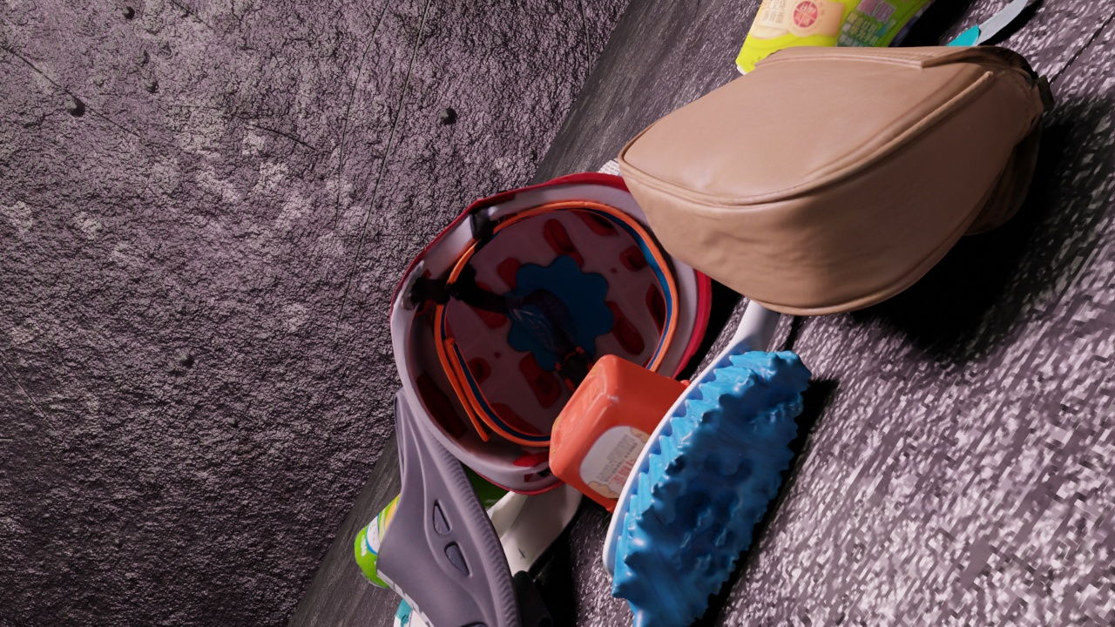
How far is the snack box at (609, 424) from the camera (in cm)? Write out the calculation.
Edges: (643, 367), (572, 486)
Real size ~ 9.0 cm
Size in pixels = sqrt((643 - 572)**2 + (486 - 367)**2) = 139 px
Focal length ~ 800 px
Distance from the camera = focal length * real size / size in pixels = 800 * 9.0 / 139 = 51.8 cm
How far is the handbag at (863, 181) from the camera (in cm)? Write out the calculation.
Edges: (679, 261), (1026, 60)
Real size ~ 19.9 cm
Size in pixels = sqrt((1026 - 679)**2 + (261 - 60)**2) = 401 px
Distance from the camera = focal length * real size / size in pixels = 800 * 19.9 / 401 = 39.7 cm
